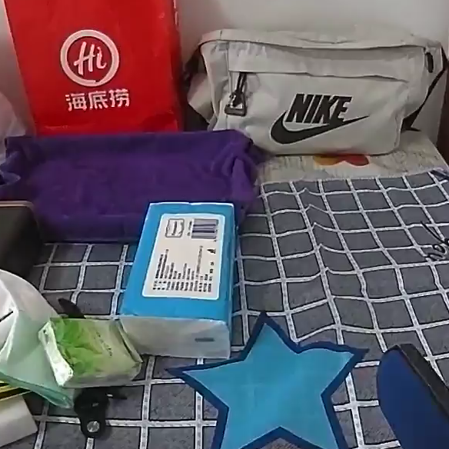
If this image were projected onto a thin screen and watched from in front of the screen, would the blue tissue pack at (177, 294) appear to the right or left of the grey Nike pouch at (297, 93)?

left

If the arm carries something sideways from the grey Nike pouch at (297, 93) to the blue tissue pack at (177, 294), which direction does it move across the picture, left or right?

left

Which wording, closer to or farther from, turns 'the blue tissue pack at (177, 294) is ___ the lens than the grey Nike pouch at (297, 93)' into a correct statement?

closer to

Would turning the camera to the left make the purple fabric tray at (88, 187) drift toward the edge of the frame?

no

